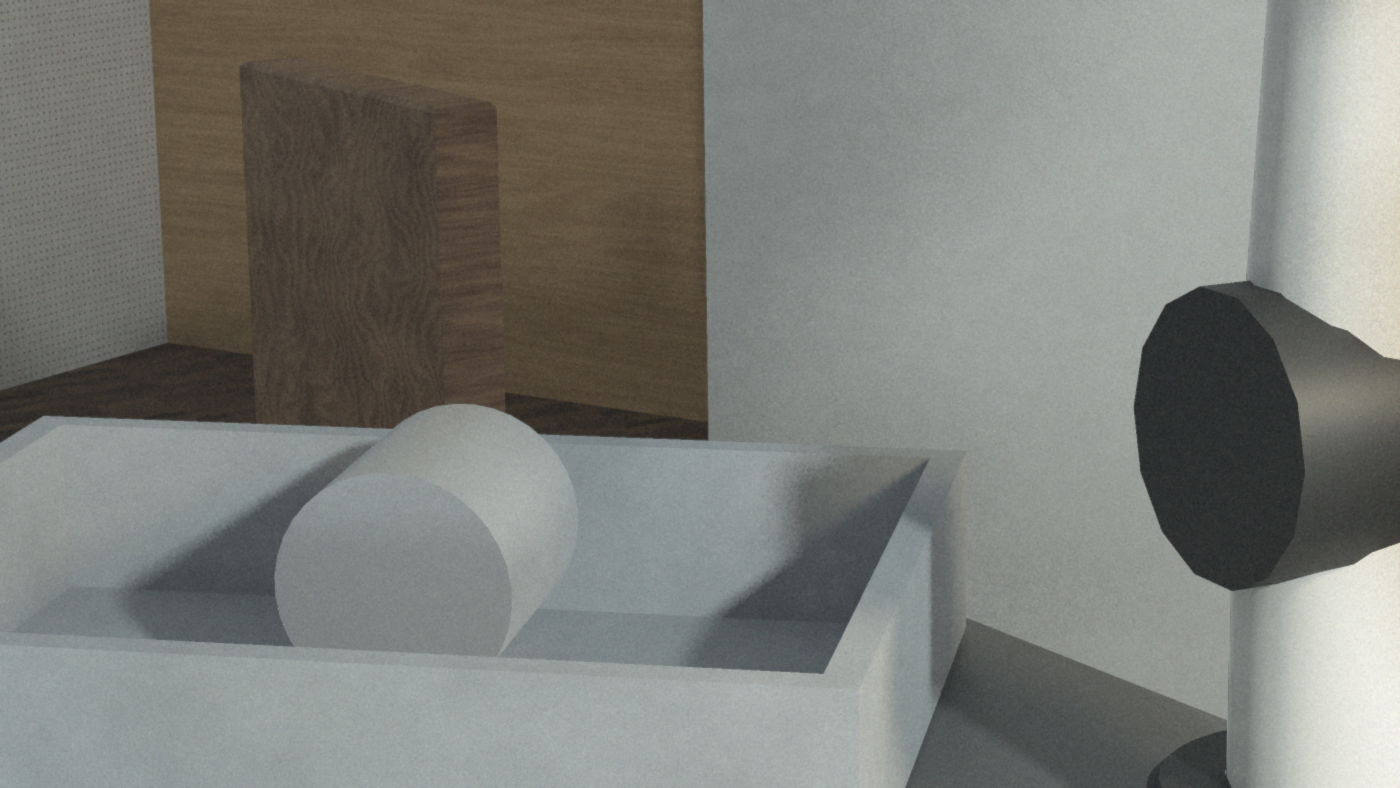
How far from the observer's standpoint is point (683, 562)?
1.32 metres

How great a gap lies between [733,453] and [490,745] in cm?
28.9

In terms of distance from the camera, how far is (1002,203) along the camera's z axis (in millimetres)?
1415

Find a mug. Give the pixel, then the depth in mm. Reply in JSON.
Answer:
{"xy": [431, 539], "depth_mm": 1157}

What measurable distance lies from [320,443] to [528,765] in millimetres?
330

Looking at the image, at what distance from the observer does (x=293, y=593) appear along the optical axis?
3.847 ft

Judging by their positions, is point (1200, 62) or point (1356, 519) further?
point (1200, 62)

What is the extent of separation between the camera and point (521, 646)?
1.29 metres

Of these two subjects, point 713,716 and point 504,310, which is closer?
point 713,716

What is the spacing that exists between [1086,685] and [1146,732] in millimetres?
57

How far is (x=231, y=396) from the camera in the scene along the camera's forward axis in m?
5.32

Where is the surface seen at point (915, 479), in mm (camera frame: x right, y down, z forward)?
(87, 35, 1292)

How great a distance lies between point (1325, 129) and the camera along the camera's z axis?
959 millimetres

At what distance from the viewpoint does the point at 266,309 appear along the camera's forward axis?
8.301ft

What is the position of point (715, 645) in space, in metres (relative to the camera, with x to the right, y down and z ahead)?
(0.006, 0.102, 1.287)

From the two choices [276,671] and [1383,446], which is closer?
[1383,446]

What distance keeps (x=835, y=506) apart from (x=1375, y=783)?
342 millimetres

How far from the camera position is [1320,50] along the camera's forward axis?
954 mm
